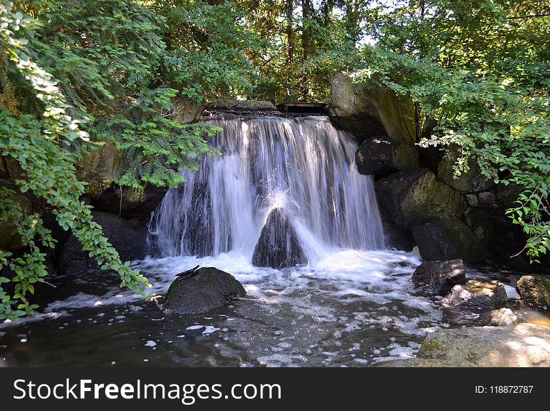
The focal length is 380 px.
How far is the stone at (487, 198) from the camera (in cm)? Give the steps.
Endpoints: (477, 197), (496, 197)
Physical size ≈ 39.3 cm
Size in pixels = 496 - 477 = 19 px
Distance = focal length * physical size / size in pixels = 380 * 39.3 / 19 = 786.0 cm
